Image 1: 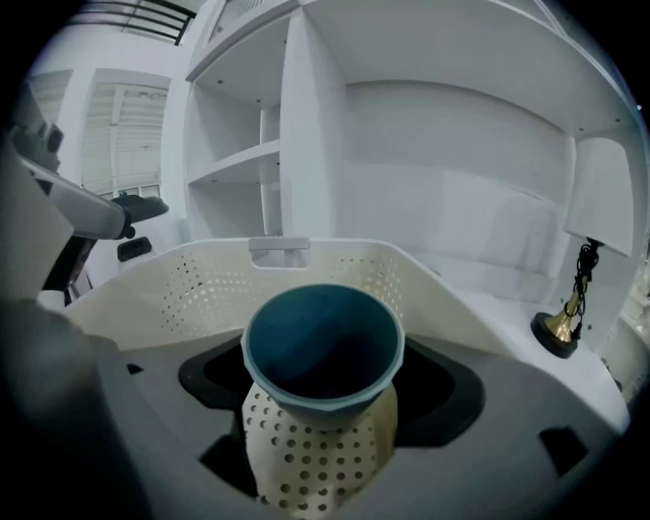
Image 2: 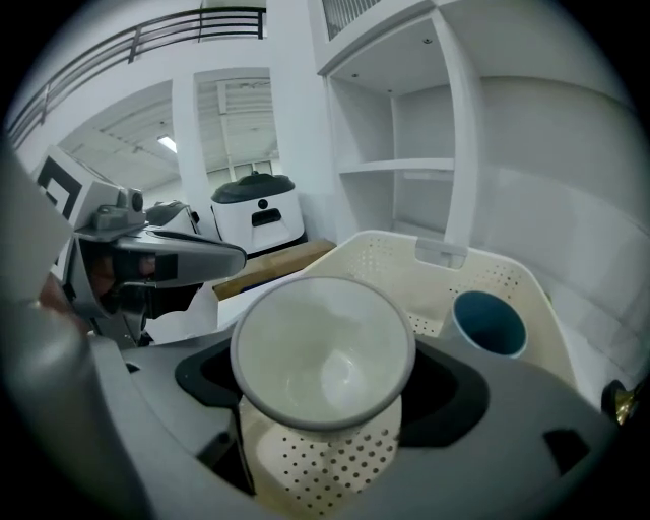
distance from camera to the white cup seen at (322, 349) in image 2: 10.0 cm
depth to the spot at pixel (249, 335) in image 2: 7.8 cm
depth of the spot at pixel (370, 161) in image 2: 37.3 cm
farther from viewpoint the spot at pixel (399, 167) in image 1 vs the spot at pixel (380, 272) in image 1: The spot at pixel (399, 167) in image 1
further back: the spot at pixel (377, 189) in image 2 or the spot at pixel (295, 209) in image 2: The spot at pixel (295, 209) in image 2
